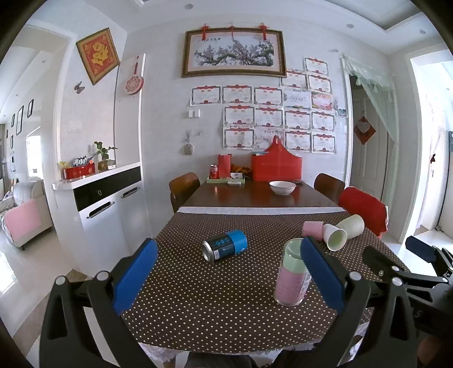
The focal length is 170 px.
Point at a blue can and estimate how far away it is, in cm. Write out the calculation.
Position in the image: (230, 243)
Endpoints: (220, 234), (228, 256)
Size in the image = √((228 - 220)² + (256 - 234)²) = 23 px
True size ≈ 6.2 cm
Distance = focal length × true size / size in the image = 170 × 6.2 / 23 = 45.8 cm
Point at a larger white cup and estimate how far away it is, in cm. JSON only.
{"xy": [353, 225], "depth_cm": 48.0}
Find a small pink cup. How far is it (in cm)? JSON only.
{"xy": [310, 228], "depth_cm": 52.1}
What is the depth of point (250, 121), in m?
1.48
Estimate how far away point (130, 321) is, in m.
0.23
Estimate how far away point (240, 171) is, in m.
1.48
